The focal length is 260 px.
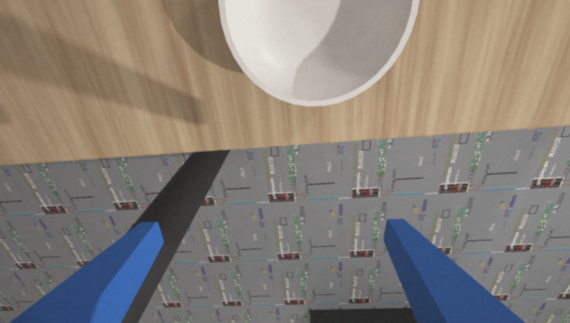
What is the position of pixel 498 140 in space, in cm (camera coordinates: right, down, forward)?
(68.6, -6.8, 83.5)

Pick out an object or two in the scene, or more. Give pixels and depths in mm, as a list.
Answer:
- bowl (316, 44): 146 mm

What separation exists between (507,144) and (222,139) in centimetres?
101.0

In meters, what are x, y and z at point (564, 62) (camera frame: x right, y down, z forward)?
(0.160, -0.057, 0.149)

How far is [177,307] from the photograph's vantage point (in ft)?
4.299

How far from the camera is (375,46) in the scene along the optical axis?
13.8 cm

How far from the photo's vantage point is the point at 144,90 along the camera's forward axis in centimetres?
16.6

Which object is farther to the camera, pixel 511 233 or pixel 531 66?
pixel 511 233

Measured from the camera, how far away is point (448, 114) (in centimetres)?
16.5

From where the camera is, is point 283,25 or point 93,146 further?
point 93,146

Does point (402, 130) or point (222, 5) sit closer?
point (222, 5)

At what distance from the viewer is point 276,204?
3.242ft

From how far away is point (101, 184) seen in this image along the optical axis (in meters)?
0.979

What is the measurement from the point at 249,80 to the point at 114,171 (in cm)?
99.7

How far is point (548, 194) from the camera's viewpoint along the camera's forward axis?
0.921 m

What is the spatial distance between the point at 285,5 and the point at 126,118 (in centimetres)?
12.6

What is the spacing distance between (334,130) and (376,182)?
0.812 metres

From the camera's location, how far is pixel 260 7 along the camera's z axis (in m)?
0.137
